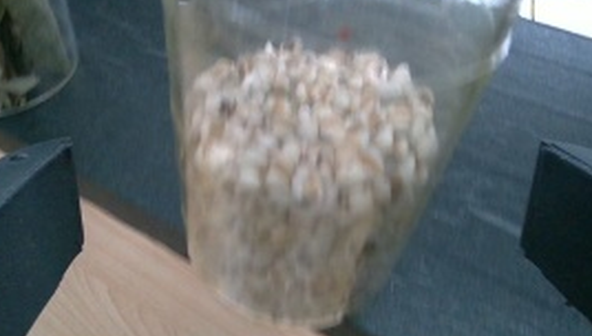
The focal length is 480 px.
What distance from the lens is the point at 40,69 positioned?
172mm

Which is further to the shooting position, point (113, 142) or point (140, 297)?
point (140, 297)

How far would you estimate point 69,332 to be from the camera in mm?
334

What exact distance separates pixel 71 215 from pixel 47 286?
0.046 ft

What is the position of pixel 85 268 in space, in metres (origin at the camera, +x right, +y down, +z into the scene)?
(-0.163, 0.078, 0.365)

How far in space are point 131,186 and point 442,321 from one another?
4.08 inches

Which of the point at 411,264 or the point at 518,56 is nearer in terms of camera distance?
the point at 411,264

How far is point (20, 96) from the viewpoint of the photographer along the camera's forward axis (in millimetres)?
171

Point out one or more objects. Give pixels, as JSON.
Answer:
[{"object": "grain jar", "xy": [310, 186]}]

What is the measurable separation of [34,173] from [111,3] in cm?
18.1

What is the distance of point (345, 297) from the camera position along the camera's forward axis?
0.131 metres

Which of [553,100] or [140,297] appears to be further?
[140,297]

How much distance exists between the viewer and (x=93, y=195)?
0.163 metres

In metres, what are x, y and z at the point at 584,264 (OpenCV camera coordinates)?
(0.048, 0.016, 0.086)

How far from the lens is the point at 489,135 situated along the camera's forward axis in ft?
0.636

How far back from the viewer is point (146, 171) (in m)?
0.163

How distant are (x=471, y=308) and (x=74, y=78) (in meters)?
0.166

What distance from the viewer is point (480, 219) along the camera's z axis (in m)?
0.166
